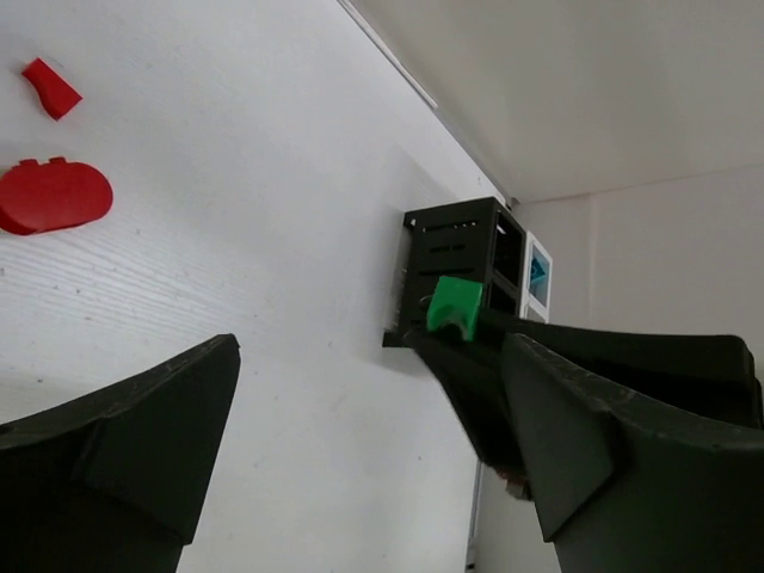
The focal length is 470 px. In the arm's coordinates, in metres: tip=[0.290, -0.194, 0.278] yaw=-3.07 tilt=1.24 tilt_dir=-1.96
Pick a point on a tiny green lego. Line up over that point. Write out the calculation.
Tiny green lego: pixel (457, 297)
Spot straight below the gripper: (63, 349)
Error right in the image ≈ 0.031 m
Error up in the image ≈ 0.017 m
Image right, in the arm's axes = (cos(yaw), sin(yaw)) = (cos(-3.07), sin(-3.07)) = (-0.997, -0.072)
Image up, in the arm's axes = (-sin(yaw), cos(yaw)) = (0.072, -0.997)
Move = error right × image right + error up × image up = 0.031 × (-0.997, -0.072) + 0.017 × (0.072, -0.997) = (-0.030, -0.019) m
Goal = tip + move = (0.290, -0.194) + (-0.030, -0.019) = (0.260, -0.213) m
Length of the move = √((-0.030)² + (-0.019)²) = 0.036 m
Lined up before the move (within 0.02 m)? 0.036 ≥ 0.02, so no
